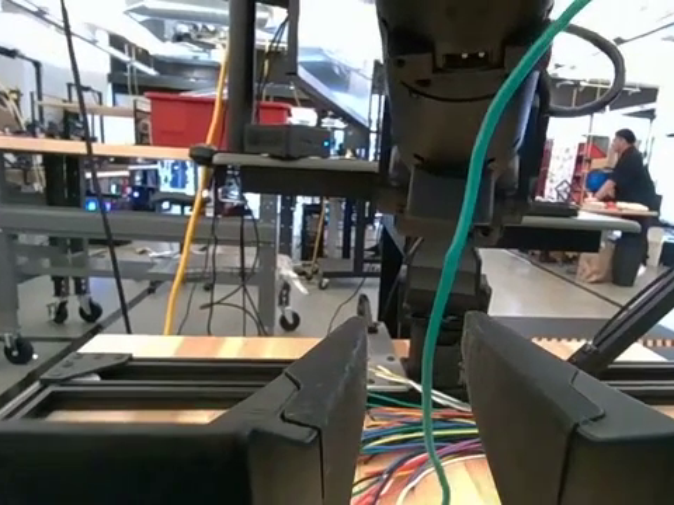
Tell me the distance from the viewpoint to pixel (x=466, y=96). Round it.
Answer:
6 in
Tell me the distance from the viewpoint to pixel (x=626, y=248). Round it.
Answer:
146 in
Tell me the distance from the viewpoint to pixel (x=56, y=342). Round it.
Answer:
93 in
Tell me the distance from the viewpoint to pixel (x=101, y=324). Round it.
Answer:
104 in
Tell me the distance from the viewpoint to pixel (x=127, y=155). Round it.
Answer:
72 in
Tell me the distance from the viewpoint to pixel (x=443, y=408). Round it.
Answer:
17 in
